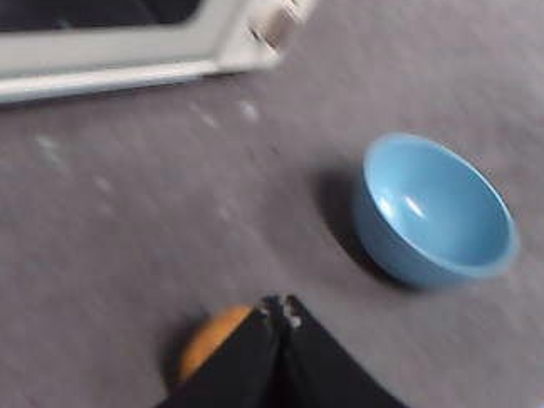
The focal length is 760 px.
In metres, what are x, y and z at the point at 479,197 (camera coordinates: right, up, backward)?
(0.152, 0.005, -0.558)

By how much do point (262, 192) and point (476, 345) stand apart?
0.596 ft

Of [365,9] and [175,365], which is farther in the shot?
[365,9]

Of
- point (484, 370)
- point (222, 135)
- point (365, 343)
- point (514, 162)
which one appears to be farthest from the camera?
point (514, 162)

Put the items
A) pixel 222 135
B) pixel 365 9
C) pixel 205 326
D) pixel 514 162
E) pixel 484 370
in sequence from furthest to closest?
pixel 365 9 > pixel 514 162 > pixel 222 135 > pixel 484 370 > pixel 205 326

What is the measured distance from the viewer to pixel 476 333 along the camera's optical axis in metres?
0.541

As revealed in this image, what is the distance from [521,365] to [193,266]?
9.67 inches

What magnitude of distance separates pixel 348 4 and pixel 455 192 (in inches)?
11.08

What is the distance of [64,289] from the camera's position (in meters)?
0.419

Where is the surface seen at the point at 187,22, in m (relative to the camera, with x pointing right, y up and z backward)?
(-0.057, 0.121, -0.504)

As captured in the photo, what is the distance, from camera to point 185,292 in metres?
0.452

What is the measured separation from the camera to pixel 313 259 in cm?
51.6

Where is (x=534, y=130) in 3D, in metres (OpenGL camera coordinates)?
(0.264, 0.075, -0.764)

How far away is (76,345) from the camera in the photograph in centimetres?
40.1

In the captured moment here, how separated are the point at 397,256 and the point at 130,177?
7.03 inches

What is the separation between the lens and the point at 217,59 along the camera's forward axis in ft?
1.815

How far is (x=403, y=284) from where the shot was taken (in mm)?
540

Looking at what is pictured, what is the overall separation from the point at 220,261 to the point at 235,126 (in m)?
0.128

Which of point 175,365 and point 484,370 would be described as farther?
point 484,370

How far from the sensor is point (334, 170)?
1.927ft

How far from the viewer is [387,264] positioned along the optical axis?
0.506 m

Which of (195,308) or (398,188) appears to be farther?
(398,188)

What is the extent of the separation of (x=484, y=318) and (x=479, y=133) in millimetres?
223
